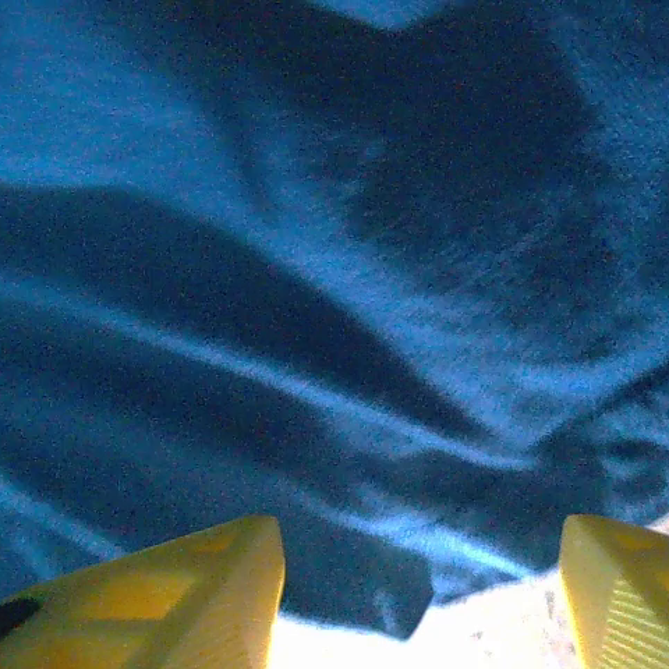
Input: Looking down the gripper's axis, how far ahead of the tips is the navy cloth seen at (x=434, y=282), in cm? Spell it out.
Output: Two centimetres.
Input: For the tool to point directly at the navy cloth, does it move up or down in the camera picture?
Output: Up.
